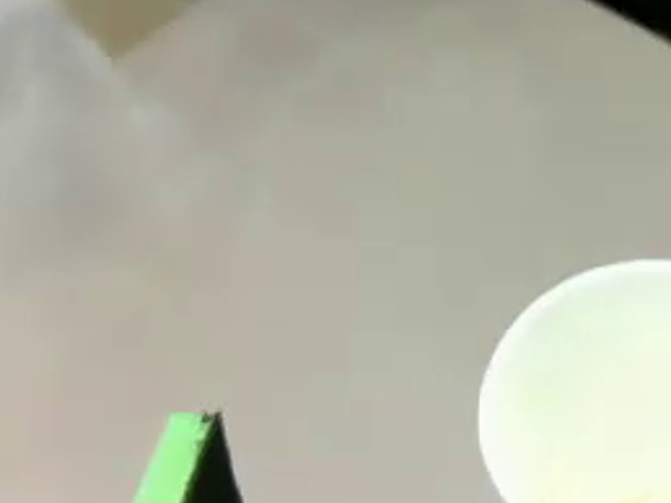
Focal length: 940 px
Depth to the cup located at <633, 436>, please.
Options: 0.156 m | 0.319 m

0.319 m

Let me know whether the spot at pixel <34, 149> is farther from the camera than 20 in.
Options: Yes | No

Yes

